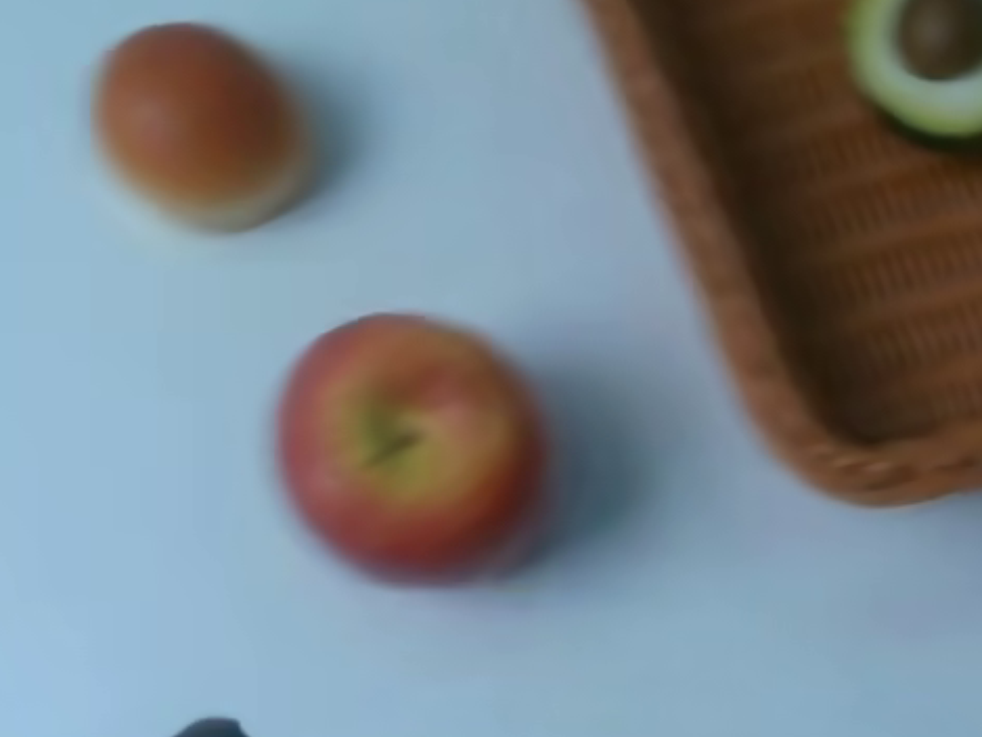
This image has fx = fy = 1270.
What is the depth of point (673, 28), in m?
0.453
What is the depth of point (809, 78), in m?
0.450
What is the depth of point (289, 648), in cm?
40.1
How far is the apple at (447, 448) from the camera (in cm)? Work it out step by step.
Physical size ≈ 7.4 cm
Endpoints: (279, 448), (545, 448)
Size in the image = 545 − 279 = 266 px
Depth = focal length × physical size / size in the image = 1270 × 7.4 / 266 = 35.3 cm
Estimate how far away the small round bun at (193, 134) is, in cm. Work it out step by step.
Physical size ≈ 5.8 cm
Endpoints: (138, 190), (264, 64)
Size in the image = √((264 − 138)² + (190 − 64)²) = 178 px
Depth = focal length × physical size / size in the image = 1270 × 5.8 / 178 = 41.4 cm
